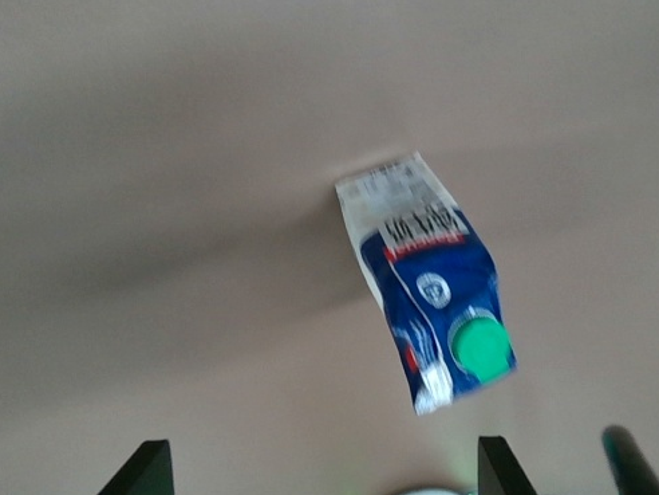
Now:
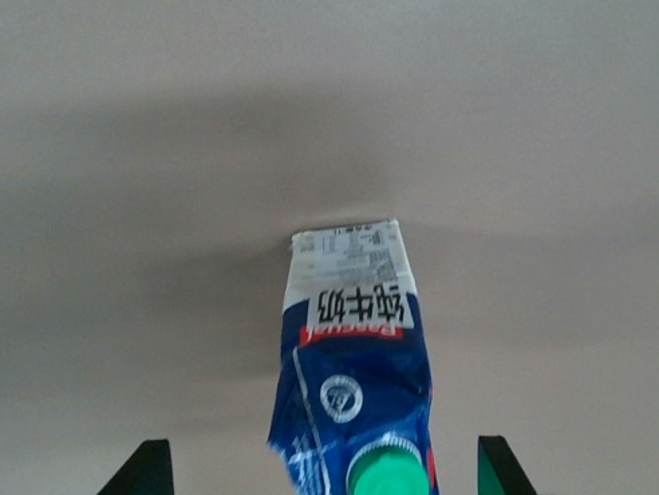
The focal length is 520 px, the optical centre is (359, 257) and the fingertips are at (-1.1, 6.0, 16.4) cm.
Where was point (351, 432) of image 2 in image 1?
[448, 310]
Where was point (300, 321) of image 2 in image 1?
[380, 246]
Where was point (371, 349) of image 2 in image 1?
[444, 252]
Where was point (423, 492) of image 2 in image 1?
[505, 343]
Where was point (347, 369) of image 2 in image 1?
[431, 269]
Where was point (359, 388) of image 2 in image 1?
[443, 280]
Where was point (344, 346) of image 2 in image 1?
[423, 255]
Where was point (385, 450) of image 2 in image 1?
[472, 319]
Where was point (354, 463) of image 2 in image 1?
[455, 332]
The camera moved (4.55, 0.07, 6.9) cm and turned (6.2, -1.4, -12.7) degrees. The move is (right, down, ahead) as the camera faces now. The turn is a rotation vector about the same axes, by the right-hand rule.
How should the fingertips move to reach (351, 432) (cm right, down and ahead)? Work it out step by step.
Same point in image 1: (448, 310)
Lens distortion: small
With the camera's turn undone = (448, 310) rotated by (-6.2, 1.4, 12.7) degrees = (442, 388)
Parallax in x = 442 - 351 = 91 px
Pixels from centre = 442 - 359 = 83 px
Depth = (focal length * move right - pixels from centre * move ahead) / parallax = (520 * 4.55 - 83 * 6.9) / 91 = (2366 - 572.7) / 91 = 1793.3 / 91 = 19.7 cm
Right of the camera = (x - centre x) * depth / focal length = (351 - 359) * 19.7 / 520 = -0.3 cm
Down from the camera = (y - centre y) * depth / focal length = (432 - 257) * 19.7 / 520 = 6.6 cm
Offset = (right, down, depth) - fingertips = (-0.3, 6.6, 19.7) - (-1.1, 6.0, 16.4) = (0.8, 0.6, 3.3) cm
Would the fingertips close on that exact spot? no
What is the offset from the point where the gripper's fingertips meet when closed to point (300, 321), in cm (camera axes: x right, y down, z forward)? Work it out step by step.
Same point in image 1: (380, 246)
Lens distortion: small
With the camera's turn undone = (380, 246) rotated by (-6.2, 1.4, 12.7) degrees = (388, 308)
Parallax in x = 388 - 300 = 88 px
Pixels from centre = 388 - 359 = 29 px
Depth = (focal length * move right - pixels from centre * move ahead) / parallax = (520 * 4.55 - 29 * 6.9) / 88 = (2366 - 200.1) / 88 = 2165.9 / 88 = 24.6 cm
Right of the camera = (x - centre x) * depth / focal length = (300 - 359) * 24.6 / 520 = -2.8 cm
Down from the camera = (y - centre y) * depth / focal length = (321 - 257) * 24.6 / 520 = 3.0 cm
Offset = (right, down, depth) - fingertips = (-2.8, 3.0, 24.6) - (-1.1, 6.0, 16.4) = (-1.7, -3.0, 8.2) cm
Would the fingertips close on that exact spot? no
